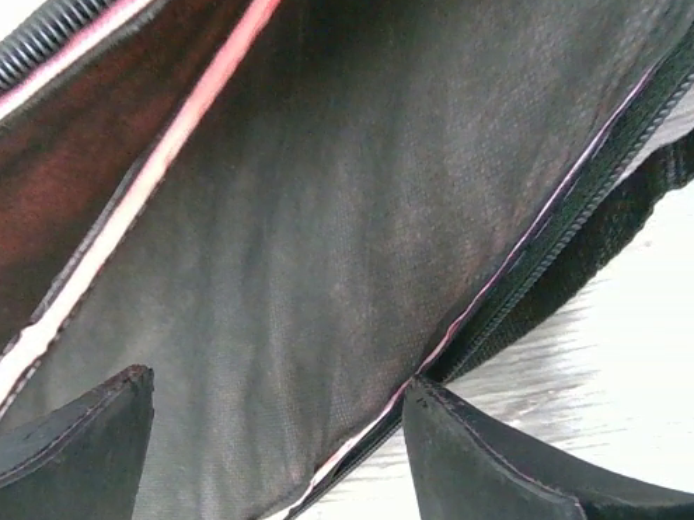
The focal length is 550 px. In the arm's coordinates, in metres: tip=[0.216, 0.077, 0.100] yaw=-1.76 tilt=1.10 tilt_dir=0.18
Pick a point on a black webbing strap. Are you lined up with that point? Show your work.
Black webbing strap: at (668, 170)
Spot straight below the gripper: (391, 385)
Error right in the image: about 0.092 m
Error up in the image: about 0.068 m
Image right, in the arm's axes = (cos(yaw), sin(yaw)) = (cos(-1.76), sin(-1.76)) = (-0.188, -0.982)
Image up, in the arm's axes = (-sin(yaw), cos(yaw)) = (0.982, -0.188)
Move = error right * image right + error up * image up = 0.092 * (-0.188, -0.982) + 0.068 * (0.982, -0.188) = (0.049, -0.103) m
Goal = tip + move = (0.216, 0.077) + (0.049, -0.103) = (0.265, -0.026) m
Distance to move = sqrt(0.049^2 + (-0.103)^2) = 0.114 m
Lined up (within 0.02 m)? 0.114 >= 0.02, so no
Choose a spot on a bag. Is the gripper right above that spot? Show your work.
Bag: at (297, 198)
Spot straight below the gripper: (391, 385)
Error right in the image: about -0.037 m
Error up in the image: about 0.078 m
Image right, in the arm's axes = (cos(yaw), sin(yaw)) = (cos(-1.76), sin(-1.76)) = (-0.188, -0.982)
Image up, in the arm's axes = (-sin(yaw), cos(yaw)) = (0.982, -0.188)
Move = error right * image right + error up * image up = -0.037 * (-0.188, -0.982) + 0.078 * (0.982, -0.188) = (0.084, 0.022) m
Goal = tip + move = (0.216, 0.077) + (0.084, 0.022) = (0.300, 0.099) m
Distance to move = sqrt(0.084^2 + 0.022^2) = 0.087 m
Lined up (within 0.02 m)? 0.087 >= 0.02, so no
